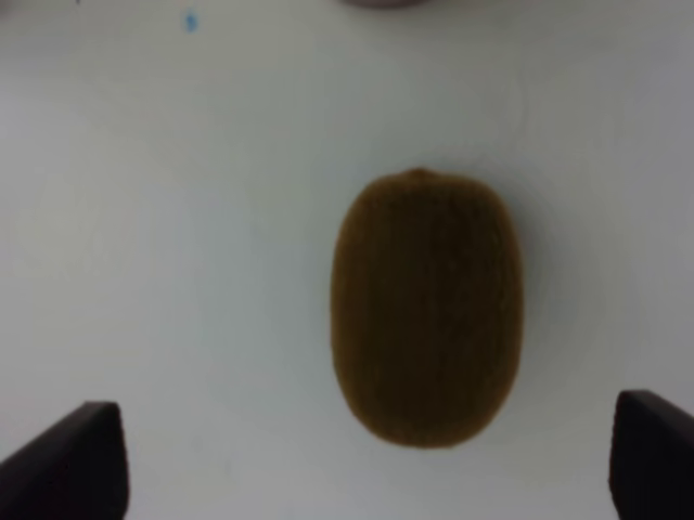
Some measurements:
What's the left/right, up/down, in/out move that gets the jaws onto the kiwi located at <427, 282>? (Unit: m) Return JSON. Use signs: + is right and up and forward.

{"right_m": 0.017, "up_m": 0.004, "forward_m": 0.058}

